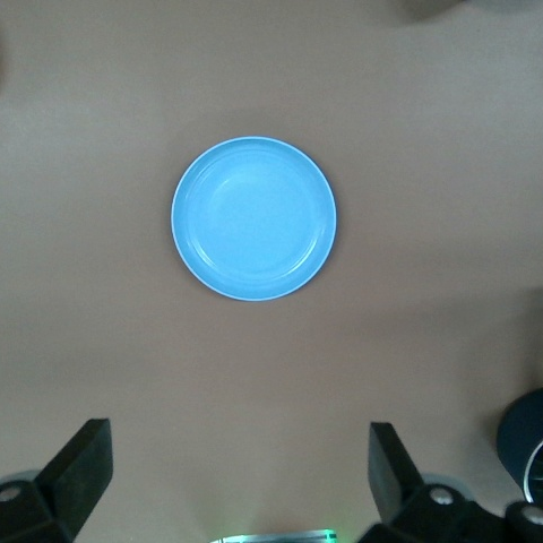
Is the separation between the blue plate at (253,218) and the tool tip below 260 millimetres? Return a boolean.
Answer: False
